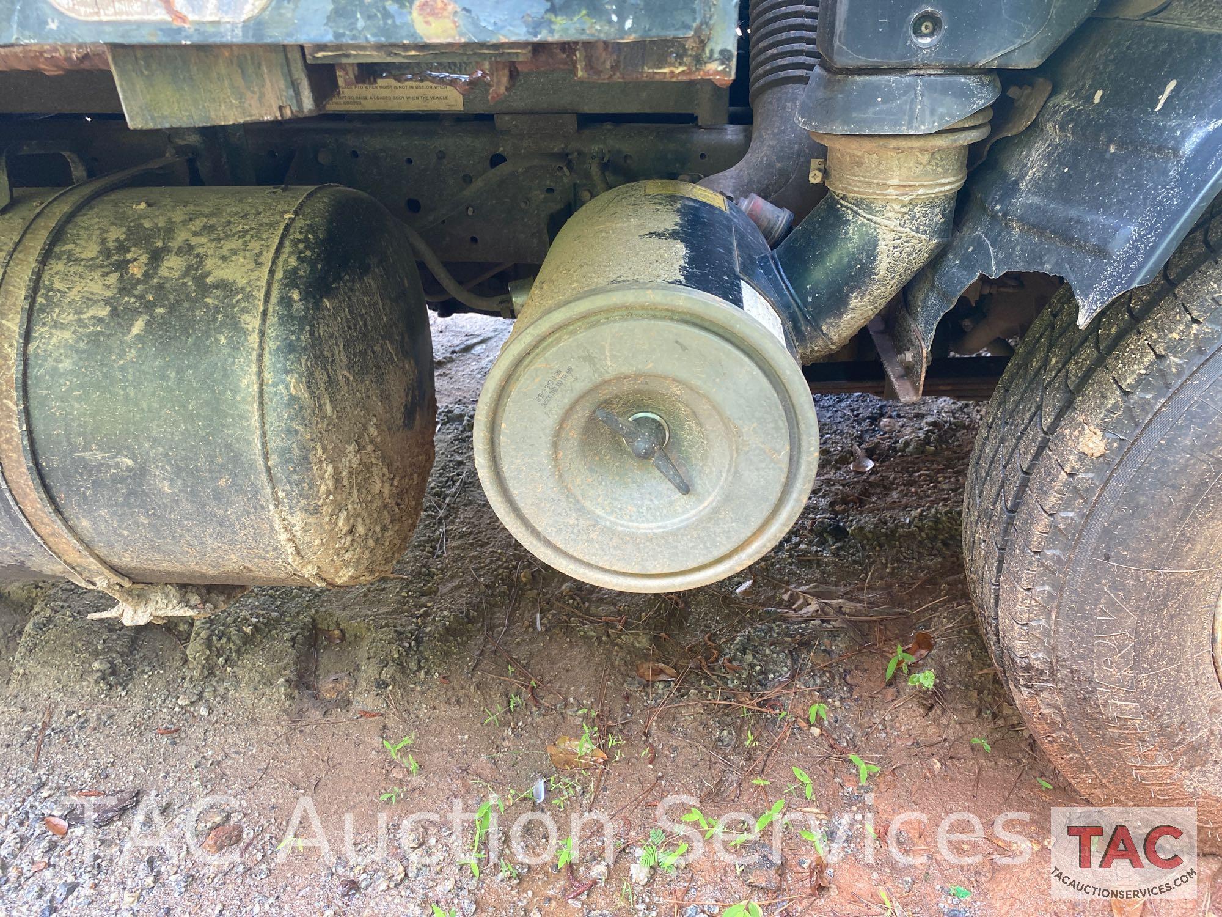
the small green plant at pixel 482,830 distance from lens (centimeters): 105.9
